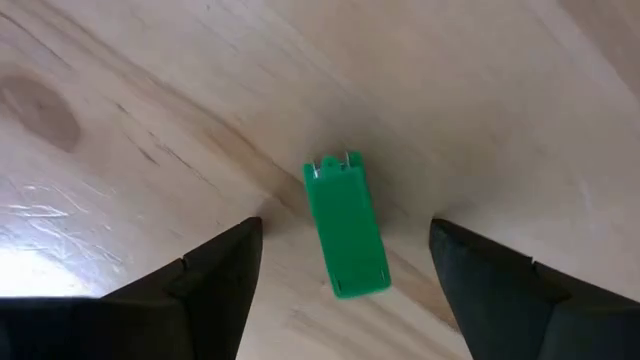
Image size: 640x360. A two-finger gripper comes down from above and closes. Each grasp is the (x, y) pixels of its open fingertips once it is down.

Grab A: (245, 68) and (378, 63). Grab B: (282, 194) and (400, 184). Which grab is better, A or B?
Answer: B

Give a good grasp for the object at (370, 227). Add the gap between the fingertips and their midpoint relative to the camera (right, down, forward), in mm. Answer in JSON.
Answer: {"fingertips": [[284, 224], [407, 194]], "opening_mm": 40, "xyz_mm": [7, 8, 102]}

